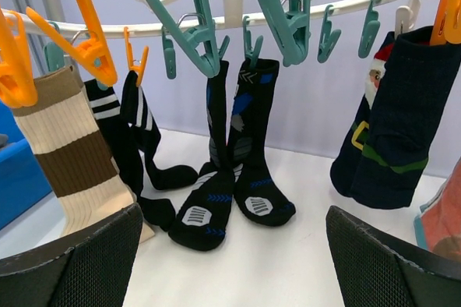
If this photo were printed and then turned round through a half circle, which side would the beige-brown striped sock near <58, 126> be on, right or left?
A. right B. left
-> A
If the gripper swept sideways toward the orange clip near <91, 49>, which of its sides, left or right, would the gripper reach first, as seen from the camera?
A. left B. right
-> B
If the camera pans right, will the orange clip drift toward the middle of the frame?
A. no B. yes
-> A
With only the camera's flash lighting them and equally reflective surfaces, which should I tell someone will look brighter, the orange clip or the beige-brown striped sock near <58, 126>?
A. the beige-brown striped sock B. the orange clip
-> B
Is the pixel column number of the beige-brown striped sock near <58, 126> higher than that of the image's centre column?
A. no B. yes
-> A
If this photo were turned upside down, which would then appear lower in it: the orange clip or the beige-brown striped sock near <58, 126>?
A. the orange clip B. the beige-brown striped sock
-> A
